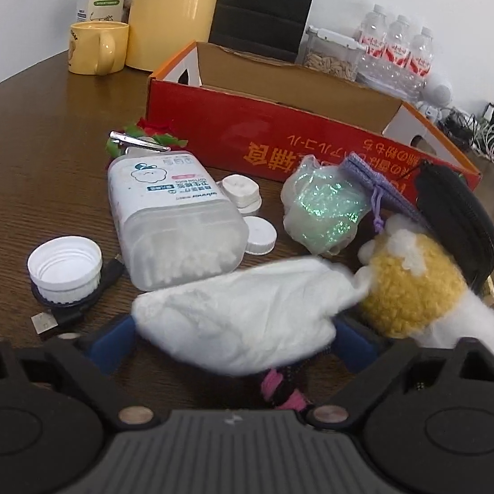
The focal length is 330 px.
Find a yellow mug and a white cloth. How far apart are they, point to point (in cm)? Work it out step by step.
Yellow mug: at (98, 43), depth ~ 39.2 cm
White cloth: at (257, 319), depth ~ 12.7 cm
Difference across the image ~ 37.0 cm
Depth difference = 39.2 - 12.7 = 26.5 cm
Total distance = sqrt(difference across the image**2 + depth difference**2) = sqrt(37.0**2 + 26.5**2) = 45.5 cm
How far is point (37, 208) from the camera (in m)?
0.207
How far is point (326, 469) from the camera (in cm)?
4.4
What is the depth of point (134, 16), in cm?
42.5
